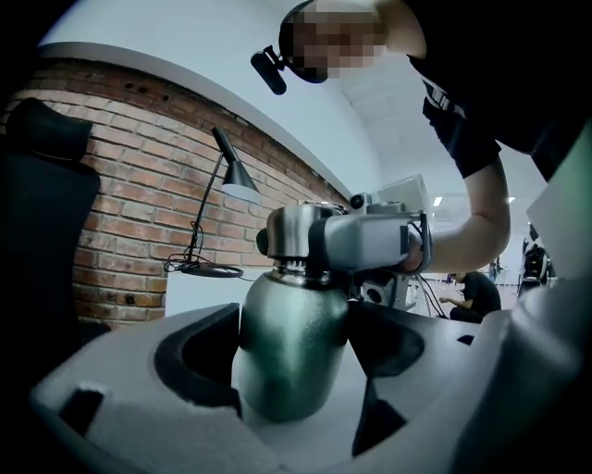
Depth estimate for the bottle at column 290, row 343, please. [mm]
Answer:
69 millimetres
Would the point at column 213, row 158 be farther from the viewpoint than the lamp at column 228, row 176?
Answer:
yes
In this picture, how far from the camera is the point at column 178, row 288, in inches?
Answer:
9.5 inches
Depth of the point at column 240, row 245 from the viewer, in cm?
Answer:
59.5 centimetres
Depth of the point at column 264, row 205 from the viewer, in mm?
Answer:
685 millimetres
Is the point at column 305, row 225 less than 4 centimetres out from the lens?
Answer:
no
